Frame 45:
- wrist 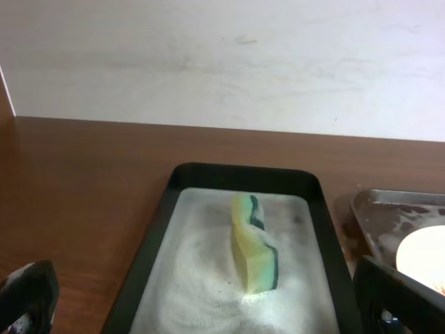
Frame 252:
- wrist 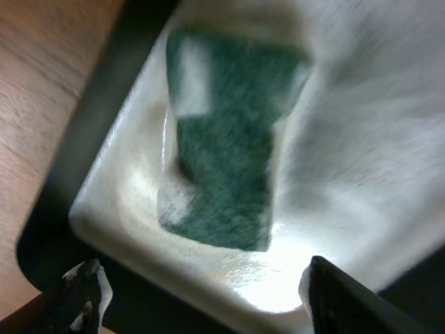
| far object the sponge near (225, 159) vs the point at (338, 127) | the point at (338, 127) |
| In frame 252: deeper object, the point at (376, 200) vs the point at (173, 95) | the point at (376, 200) |
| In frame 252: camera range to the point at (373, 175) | 0.150 m |
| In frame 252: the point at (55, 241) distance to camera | 0.166 m |
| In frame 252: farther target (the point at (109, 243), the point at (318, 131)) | the point at (109, 243) |
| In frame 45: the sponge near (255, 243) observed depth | 0.267 m |
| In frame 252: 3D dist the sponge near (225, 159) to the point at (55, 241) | 0.116 m |
